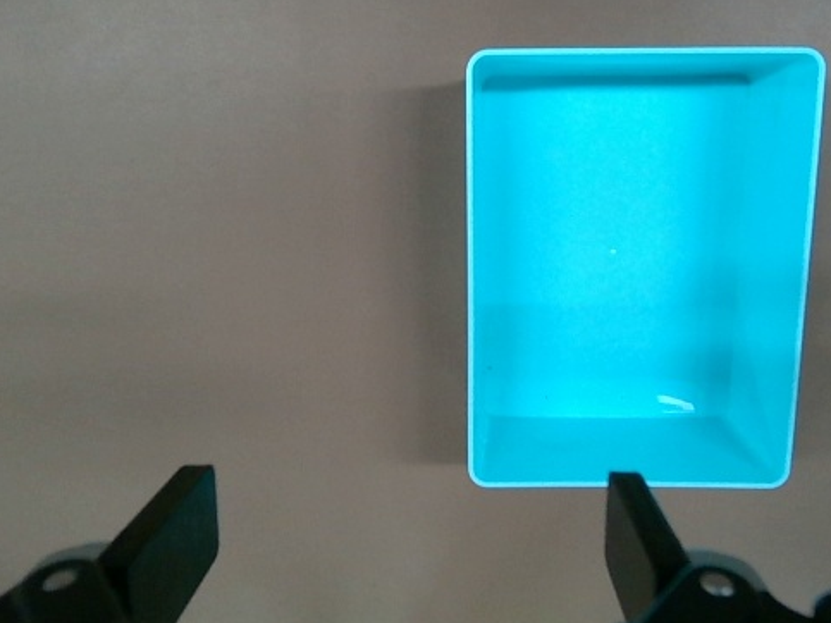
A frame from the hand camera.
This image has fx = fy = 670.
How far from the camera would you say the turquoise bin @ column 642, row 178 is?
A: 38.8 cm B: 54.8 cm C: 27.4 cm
B

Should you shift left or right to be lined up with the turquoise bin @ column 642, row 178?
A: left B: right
B

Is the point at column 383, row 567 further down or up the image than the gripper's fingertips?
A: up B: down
B

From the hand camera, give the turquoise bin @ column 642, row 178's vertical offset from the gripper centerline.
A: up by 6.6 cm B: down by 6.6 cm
A

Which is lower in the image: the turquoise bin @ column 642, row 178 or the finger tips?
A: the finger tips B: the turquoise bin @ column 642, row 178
A

